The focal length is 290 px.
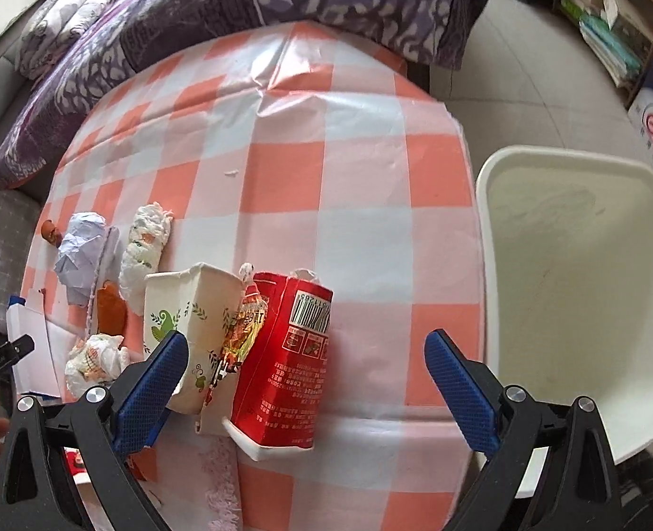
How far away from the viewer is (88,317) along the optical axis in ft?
0.618

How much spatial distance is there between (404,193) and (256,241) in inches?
3.89

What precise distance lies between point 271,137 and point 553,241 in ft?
1.051

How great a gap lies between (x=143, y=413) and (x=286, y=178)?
167 mm

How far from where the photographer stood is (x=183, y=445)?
16.1cm

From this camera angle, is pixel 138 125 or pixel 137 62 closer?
pixel 138 125

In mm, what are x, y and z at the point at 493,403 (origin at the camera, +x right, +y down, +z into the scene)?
(47, 39, 65)

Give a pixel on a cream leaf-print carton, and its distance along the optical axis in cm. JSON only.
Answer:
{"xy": [185, 323], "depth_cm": 13.1}

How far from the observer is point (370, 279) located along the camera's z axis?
163 mm

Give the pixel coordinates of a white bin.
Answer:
(583,294)

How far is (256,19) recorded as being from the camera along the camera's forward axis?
11.43 inches

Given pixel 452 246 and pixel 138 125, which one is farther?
pixel 138 125

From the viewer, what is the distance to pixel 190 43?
1.040 feet

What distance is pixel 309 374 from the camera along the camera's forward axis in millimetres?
128

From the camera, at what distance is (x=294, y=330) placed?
12.6cm

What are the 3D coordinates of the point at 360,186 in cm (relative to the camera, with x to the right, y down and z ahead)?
(2.2, -4.9, 17.8)

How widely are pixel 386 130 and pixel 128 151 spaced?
278 millimetres

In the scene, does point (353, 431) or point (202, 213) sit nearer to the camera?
point (353, 431)

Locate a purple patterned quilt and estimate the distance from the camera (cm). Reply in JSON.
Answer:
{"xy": [261, 5], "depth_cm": 27.3}

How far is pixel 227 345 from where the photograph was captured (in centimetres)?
13.7

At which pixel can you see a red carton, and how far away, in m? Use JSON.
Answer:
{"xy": [285, 370], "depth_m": 0.121}
